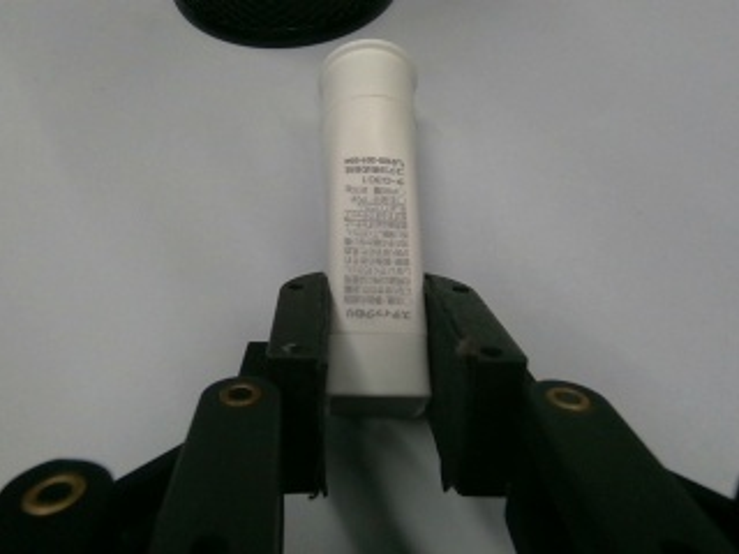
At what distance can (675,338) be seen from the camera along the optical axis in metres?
0.12

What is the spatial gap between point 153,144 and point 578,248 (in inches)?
4.61

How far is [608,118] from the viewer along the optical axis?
151 millimetres

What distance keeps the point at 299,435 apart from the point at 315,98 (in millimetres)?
110

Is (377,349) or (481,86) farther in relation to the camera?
(481,86)

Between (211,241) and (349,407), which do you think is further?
(211,241)

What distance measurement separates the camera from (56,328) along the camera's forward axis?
0.358 feet

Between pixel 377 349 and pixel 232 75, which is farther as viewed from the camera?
pixel 232 75

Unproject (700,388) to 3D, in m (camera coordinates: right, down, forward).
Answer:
(0.070, 0.024, 0.113)

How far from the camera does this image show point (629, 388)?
0.11 metres

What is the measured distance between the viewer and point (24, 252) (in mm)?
118

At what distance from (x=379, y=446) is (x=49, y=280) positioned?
8.8 centimetres

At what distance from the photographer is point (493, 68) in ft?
0.52

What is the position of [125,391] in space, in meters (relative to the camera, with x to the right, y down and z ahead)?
(-0.053, 0.025, 0.104)

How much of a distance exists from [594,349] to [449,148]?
0.06 m

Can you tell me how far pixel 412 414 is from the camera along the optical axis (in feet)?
0.28

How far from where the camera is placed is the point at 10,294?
0.369 feet

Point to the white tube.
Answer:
(372, 197)
